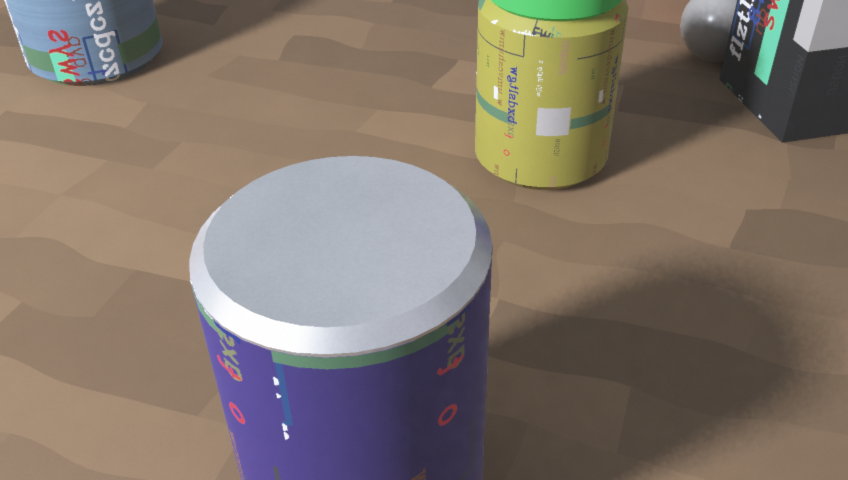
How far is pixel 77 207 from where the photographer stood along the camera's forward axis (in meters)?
0.403

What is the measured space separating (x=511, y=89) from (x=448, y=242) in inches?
7.24

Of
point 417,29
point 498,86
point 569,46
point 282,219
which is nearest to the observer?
point 282,219

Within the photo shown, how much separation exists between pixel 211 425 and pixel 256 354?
0.414ft

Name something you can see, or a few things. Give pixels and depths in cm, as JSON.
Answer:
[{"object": "ball", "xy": [707, 27], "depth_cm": 47.7}]

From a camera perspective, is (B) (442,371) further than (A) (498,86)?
No

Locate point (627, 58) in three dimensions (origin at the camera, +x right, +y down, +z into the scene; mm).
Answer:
(121, -108, 508)

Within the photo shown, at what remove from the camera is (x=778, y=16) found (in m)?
0.421

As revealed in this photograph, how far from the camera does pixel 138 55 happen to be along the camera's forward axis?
495mm

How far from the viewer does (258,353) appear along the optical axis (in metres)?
0.187

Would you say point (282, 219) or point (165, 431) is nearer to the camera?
point (282, 219)

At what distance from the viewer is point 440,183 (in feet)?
0.732

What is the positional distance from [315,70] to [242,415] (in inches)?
12.89

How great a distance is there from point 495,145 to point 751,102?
156 millimetres

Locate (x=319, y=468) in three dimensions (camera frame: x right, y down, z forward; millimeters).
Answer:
(-25, 56, 208)

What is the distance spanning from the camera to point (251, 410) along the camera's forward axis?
0.671 ft

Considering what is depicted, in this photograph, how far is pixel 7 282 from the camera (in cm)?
36.2

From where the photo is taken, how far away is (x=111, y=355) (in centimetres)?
32.8
